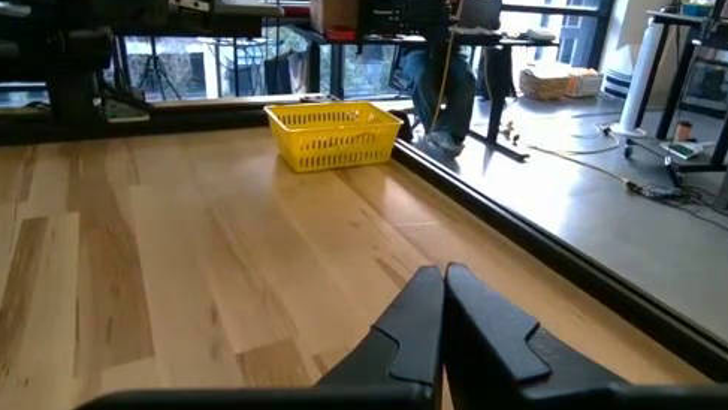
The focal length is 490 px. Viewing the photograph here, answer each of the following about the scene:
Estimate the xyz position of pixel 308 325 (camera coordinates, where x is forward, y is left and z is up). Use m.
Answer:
(0.344, 0.038, -0.084)

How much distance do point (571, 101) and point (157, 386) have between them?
5.125 metres

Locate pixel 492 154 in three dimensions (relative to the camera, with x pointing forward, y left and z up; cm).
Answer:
(329.6, -89.2, 34.6)

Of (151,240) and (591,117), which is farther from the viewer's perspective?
(591,117)

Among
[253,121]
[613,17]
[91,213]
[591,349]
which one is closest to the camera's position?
[591,349]

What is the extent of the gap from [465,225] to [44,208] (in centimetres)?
40.8

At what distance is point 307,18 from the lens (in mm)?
2486

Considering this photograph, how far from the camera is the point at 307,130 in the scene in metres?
0.567

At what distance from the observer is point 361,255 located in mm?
432

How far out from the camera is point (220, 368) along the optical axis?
1.003 ft

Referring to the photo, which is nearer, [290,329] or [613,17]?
[290,329]

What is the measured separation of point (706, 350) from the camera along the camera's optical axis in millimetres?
311

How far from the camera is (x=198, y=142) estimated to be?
675 millimetres

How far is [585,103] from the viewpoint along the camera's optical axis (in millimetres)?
4735

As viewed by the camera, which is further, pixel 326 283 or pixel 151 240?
pixel 151 240

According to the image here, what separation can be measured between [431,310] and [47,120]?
0.732m

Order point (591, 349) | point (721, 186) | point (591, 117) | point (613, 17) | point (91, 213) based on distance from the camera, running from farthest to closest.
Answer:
point (613, 17) > point (591, 117) > point (721, 186) > point (91, 213) > point (591, 349)

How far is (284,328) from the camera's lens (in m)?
0.340

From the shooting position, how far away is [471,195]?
52.4cm

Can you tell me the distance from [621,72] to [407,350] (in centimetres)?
585.3

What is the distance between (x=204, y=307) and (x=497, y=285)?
0.230m

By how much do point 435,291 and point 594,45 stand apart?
19.227ft

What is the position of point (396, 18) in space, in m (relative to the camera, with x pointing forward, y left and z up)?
(2.406, -0.168, 0.929)
